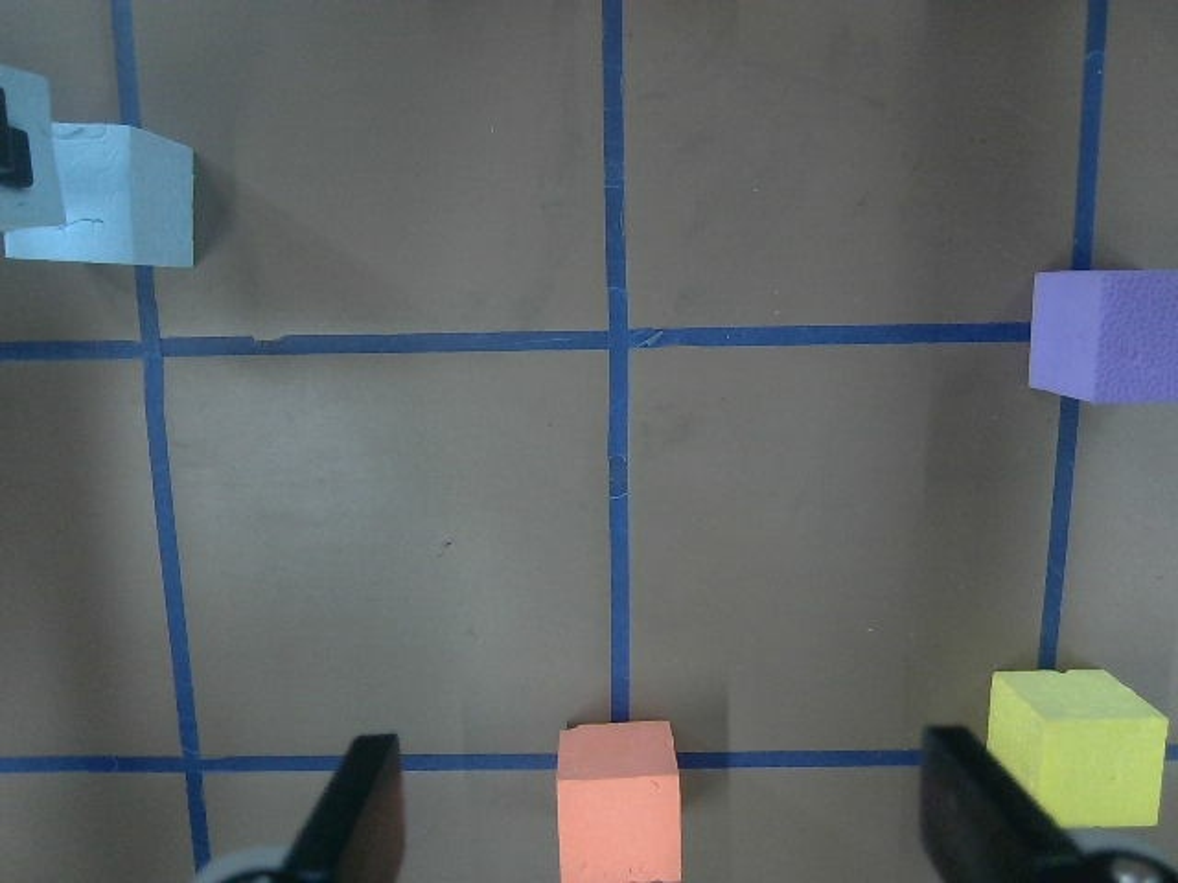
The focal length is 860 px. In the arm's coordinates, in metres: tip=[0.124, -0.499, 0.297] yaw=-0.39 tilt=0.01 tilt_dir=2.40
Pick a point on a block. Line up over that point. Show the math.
Block: at (1077, 736)
Where the gripper would land: (623, 489)
Error right in the picture: about 0.220 m
Error up in the picture: about -0.120 m
Picture right, in the arm's axes = (cos(yaw), sin(yaw)) = (cos(-0.39), sin(-0.39)) = (0.925, -0.380)
Picture up, in the arm's axes = (-sin(yaw), cos(yaw)) = (0.380, 0.925)
Move = error right * picture right + error up * picture up = 0.220 * (0.925, -0.380) + (-0.120) * (0.380, 0.925) = (0.158, -0.195) m
Target = tip + move = (0.124, -0.499) + (0.158, -0.195) = (0.282, -0.694) m
Distance to move = sqrt(0.158^2 + (-0.195)^2) = 0.251 m
Already lined up (within 0.02 m)? 0.251 >= 0.02, so no
